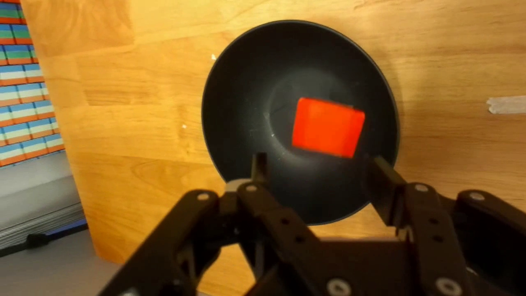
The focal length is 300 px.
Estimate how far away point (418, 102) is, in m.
0.257
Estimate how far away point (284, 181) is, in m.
0.318
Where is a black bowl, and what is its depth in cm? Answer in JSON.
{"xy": [291, 61], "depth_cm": 28.7}
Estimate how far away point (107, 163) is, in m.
0.505
